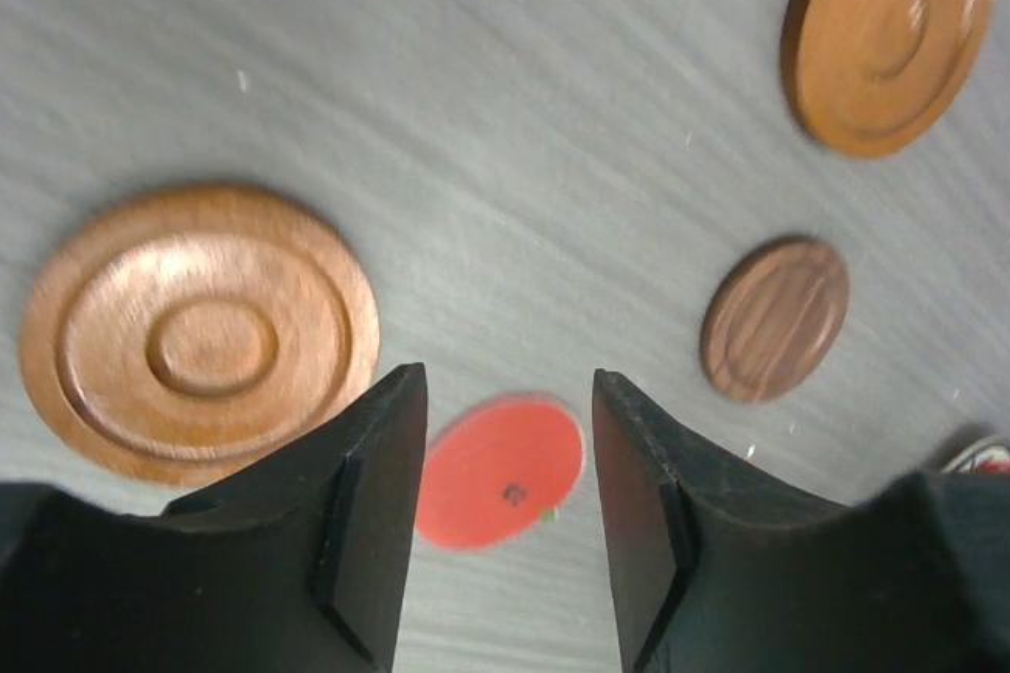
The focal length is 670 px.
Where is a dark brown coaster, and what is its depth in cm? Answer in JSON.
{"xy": [777, 311], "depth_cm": 32.9}
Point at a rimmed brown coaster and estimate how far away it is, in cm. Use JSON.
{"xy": [201, 338], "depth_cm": 22.1}
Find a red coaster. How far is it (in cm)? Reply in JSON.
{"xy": [502, 467], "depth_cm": 30.4}
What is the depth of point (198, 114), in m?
0.20
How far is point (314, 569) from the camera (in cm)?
7.0
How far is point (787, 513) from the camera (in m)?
0.07
